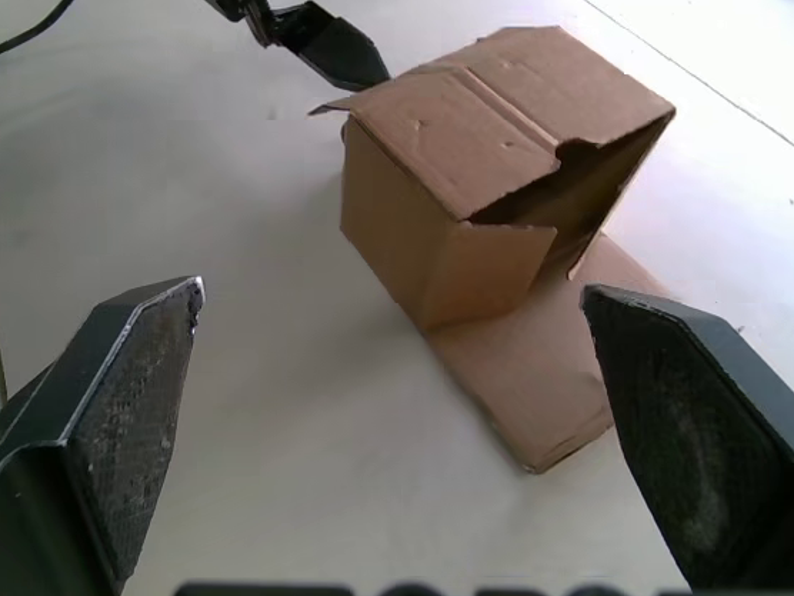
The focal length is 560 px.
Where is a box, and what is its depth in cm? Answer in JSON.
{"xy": [494, 157], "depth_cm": 19.4}
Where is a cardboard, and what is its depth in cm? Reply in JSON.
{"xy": [526, 365], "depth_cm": 21.2}
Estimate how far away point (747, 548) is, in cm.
6.2
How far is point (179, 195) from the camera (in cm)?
27.7
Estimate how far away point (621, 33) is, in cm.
33.9
